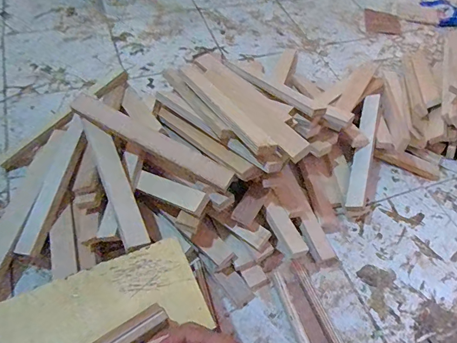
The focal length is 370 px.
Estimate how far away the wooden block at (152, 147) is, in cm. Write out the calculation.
Edges: (71, 103), (229, 185)
Actual span ≈ 34.7 cm
Span in pixels = √((229 − 71)² + (185 − 103)²) = 178 px
Depth = focal length × actual span ÷ span in pixels = 370 × 34.7 ÷ 178 = 72.1 cm
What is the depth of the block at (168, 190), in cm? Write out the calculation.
Edges: (138, 178), (205, 206)
Actual span ≈ 13.4 cm
Span in pixels = √((205 − 138)² + (206 − 178)²) = 73 px
Depth = focal length × actual span ÷ span in pixels = 370 × 13.4 ÷ 73 = 67.9 cm
